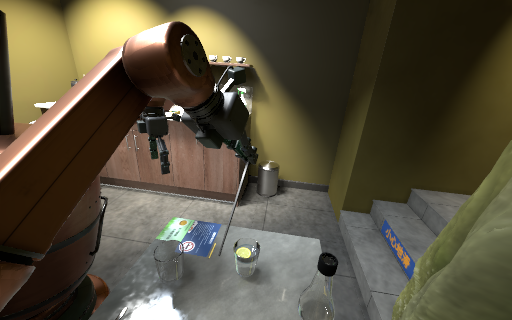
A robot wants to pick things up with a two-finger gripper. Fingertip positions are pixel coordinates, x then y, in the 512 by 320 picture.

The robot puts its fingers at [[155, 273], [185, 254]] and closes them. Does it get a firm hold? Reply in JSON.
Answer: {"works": true}

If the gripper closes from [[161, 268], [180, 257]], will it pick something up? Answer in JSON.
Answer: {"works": false, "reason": "finger_hits_object"}

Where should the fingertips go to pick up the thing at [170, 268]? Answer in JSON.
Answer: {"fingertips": [[153, 265], [185, 264]]}

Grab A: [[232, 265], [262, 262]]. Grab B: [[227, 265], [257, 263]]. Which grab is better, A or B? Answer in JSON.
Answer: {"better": "A", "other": "finger_hits_object"}

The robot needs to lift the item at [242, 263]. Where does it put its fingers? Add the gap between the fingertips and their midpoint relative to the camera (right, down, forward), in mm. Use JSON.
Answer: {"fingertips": [[231, 263], [261, 264]], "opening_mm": 85, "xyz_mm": [-27, 302, 606]}

